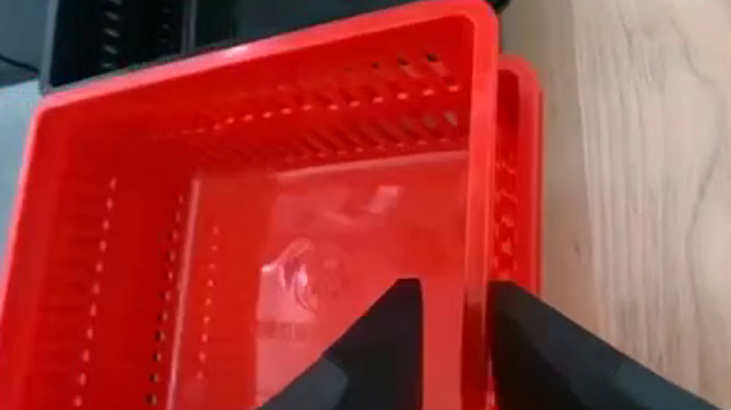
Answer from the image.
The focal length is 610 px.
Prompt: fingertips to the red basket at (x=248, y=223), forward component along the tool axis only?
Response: roughly 10.5cm

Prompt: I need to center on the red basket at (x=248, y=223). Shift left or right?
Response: left

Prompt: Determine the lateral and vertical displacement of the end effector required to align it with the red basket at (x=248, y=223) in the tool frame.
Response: left by 6.5cm, down by 2.3cm

